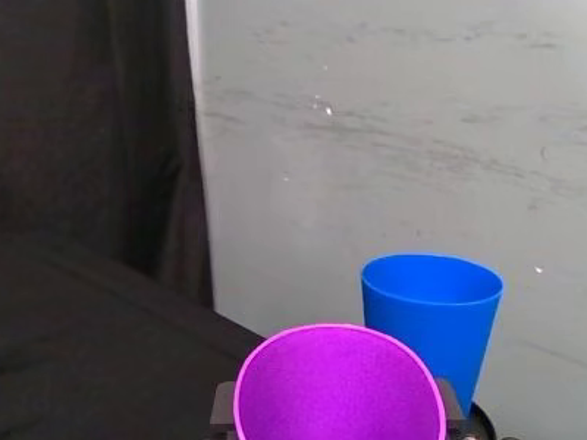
- Does the surface at (x=16, y=299) lie beyond 0.3 m of the camera? Reply YES or NO.
- YES
- Could you tell me how far apart the surface at (x=16, y=299) and the tall blue cup located at (x=430, y=319) really are? A rough figure will do.
- about 0.54 m
- Say the depth of the surface at (x=197, y=214). A rough figure will do.
- about 1.06 m
